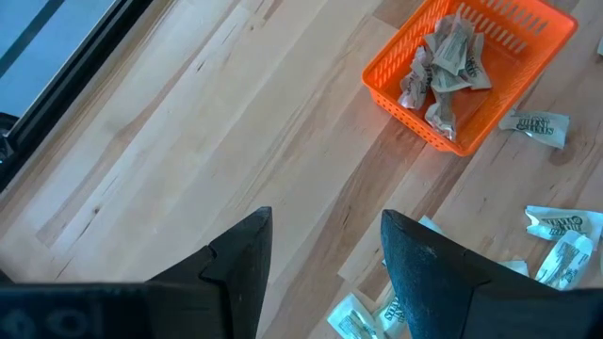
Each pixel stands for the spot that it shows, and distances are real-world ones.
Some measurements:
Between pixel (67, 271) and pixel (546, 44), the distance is 529mm.
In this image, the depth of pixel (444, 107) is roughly 295mm.
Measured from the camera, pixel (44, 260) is 334mm away.
